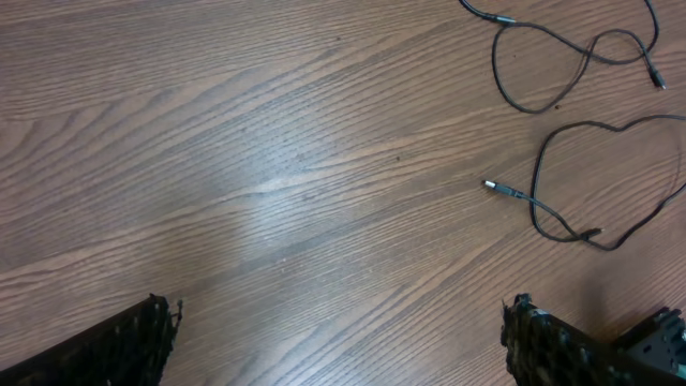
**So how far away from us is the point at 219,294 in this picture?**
Approximately 34.9 centimetres.

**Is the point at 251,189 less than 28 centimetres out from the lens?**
No.

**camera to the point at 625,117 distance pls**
Approximately 52.0 centimetres.

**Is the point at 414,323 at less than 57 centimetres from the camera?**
Yes.

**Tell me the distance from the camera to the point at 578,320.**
Approximately 47.1 centimetres.

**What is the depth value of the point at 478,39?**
Approximately 45.5 centimetres.

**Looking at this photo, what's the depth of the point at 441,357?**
Approximately 41.2 centimetres.

